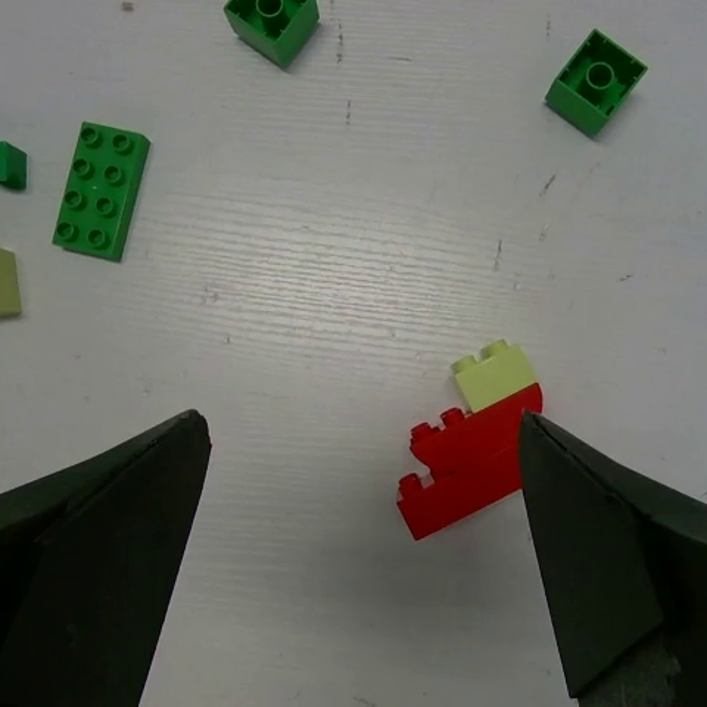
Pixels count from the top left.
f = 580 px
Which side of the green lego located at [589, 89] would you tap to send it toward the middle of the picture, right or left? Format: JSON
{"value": "right"}
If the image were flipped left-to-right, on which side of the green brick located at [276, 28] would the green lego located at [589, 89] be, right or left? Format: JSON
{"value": "left"}
